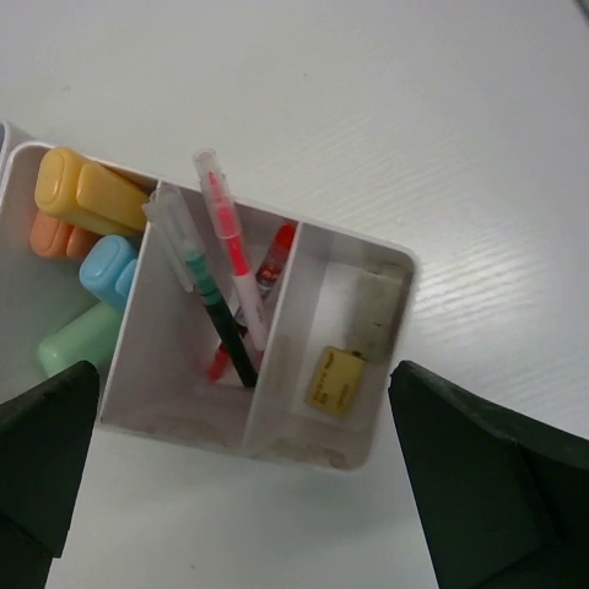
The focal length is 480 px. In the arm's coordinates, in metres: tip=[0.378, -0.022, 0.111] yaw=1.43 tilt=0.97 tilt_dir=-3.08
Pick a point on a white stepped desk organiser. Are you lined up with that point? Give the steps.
White stepped desk organiser: at (27, 295)
Where the gripper would land if lowered vertically: (274, 367)
Gap right in the image ≈ -0.089 m
Gap up in the image ≈ 0.028 m
Image right, in the arm's axes = (cos(yaw), sin(yaw)) = (cos(1.43), sin(1.43)) = (0.140, 0.990)
Image up, in the arm's axes = (-sin(yaw), cos(yaw)) = (-0.990, 0.140)
Move = gap right × image right + gap up × image up = -0.089 × (0.140, 0.990) + 0.028 × (-0.990, 0.140) = (-0.040, -0.084) m
New position = tip + move = (0.378, -0.022) + (-0.040, -0.084) = (0.338, -0.106) m
Length of the move = √((-0.040)² + (-0.084)²) = 0.093 m
Lined up (within 0.02 m)? 0.093 ≥ 0.02, so no
